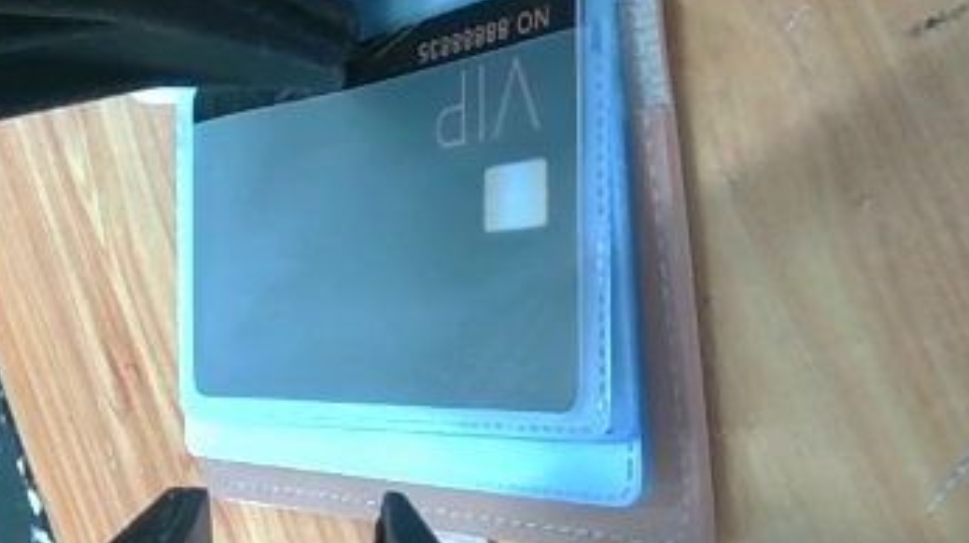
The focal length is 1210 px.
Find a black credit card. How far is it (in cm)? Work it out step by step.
Pixel: (387, 191)
Endpoints: (387, 37), (387, 404)
Size in pixels = 404 - 37 = 367 px
True size ≈ 5.2 cm
Depth = focal length · true size / size in pixels = 1210 · 5.2 / 367 = 17.1 cm
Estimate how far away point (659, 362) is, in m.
0.151
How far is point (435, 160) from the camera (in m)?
0.163
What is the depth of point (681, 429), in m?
0.152
